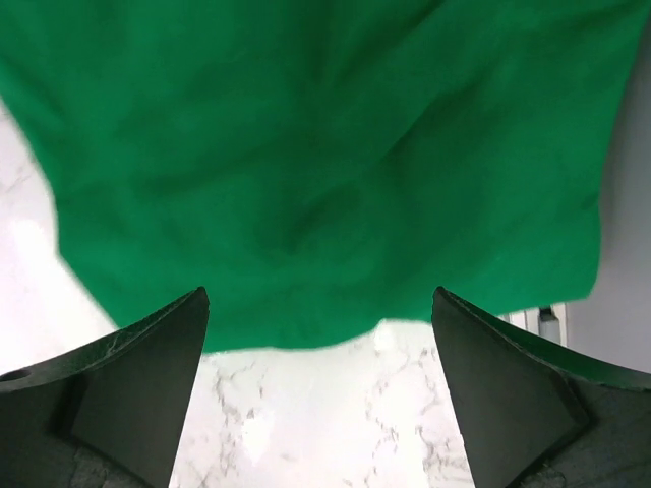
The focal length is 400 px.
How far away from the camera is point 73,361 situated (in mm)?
84

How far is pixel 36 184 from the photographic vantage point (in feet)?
0.680

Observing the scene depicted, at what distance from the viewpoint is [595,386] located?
61mm

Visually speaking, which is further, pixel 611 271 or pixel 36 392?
pixel 611 271

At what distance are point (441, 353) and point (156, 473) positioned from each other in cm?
9.5

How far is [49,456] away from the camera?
6.5 cm

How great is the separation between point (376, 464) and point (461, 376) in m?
0.180

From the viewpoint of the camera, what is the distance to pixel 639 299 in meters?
0.193

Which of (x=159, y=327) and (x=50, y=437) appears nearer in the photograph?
(x=50, y=437)

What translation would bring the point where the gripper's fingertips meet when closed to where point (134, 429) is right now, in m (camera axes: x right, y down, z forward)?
(-0.042, 0.023, -0.057)

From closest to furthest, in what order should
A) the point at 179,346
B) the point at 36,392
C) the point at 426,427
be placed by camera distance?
1. the point at 36,392
2. the point at 179,346
3. the point at 426,427

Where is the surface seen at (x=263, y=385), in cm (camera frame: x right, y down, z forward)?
(-3.7, 8.7, 24.5)

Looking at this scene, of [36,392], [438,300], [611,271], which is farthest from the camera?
[611,271]

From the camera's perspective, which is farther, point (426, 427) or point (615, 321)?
point (426, 427)

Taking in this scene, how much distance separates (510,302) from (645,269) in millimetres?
61

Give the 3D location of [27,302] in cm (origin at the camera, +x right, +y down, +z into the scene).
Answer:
(-17.3, 3.4, 23.0)

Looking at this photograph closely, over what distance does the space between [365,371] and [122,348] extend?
17.3 centimetres

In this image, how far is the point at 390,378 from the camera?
24.0cm

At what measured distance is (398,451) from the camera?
25.9 centimetres

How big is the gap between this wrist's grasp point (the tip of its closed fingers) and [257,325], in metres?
0.081

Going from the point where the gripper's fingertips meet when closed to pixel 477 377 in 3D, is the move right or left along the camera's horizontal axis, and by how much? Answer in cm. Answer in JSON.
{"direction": "right", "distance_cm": 4.3}

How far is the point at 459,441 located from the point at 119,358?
0.781 ft

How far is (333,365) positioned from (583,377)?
18.1cm

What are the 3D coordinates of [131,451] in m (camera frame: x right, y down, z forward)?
(-0.044, 0.048, 0.091)

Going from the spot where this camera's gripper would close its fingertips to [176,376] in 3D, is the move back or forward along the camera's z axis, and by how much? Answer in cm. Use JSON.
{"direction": "back", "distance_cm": 3.1}

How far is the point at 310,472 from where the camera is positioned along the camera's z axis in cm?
26.7

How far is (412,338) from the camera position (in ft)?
0.757
